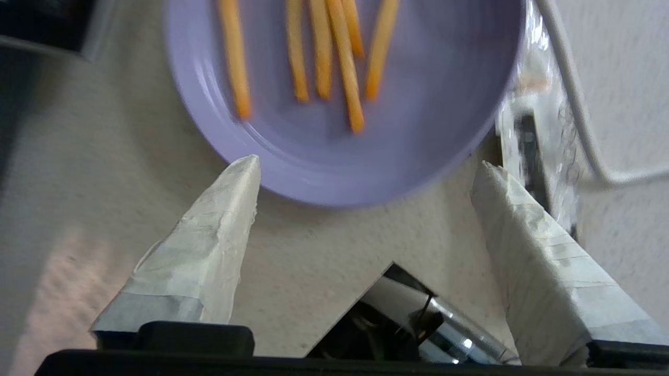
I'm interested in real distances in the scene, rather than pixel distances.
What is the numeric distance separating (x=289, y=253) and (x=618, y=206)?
0.22m

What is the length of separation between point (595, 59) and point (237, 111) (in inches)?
8.71

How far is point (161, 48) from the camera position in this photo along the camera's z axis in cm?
21.8

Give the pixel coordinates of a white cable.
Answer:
(580,105)

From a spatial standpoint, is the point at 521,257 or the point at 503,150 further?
the point at 503,150

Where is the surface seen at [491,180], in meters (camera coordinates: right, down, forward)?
(0.053, -0.003, 0.114)

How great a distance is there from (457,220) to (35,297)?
0.32 metres

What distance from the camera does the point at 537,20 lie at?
19.7cm

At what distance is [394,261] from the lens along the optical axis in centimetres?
24.1

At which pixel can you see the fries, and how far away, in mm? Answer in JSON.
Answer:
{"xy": [318, 52], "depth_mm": 206}

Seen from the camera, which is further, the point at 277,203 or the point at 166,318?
the point at 277,203

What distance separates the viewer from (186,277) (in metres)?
0.07

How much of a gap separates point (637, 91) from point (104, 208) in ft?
1.19

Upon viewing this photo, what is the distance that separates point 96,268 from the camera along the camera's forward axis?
0.25 metres

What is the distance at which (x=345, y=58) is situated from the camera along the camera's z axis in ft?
0.68

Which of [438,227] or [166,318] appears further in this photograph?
[438,227]

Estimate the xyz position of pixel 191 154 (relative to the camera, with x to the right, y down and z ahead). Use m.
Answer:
(-0.101, -0.024, 0.234)

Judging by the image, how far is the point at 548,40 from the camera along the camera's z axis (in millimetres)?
200

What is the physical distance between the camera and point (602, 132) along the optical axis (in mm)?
208
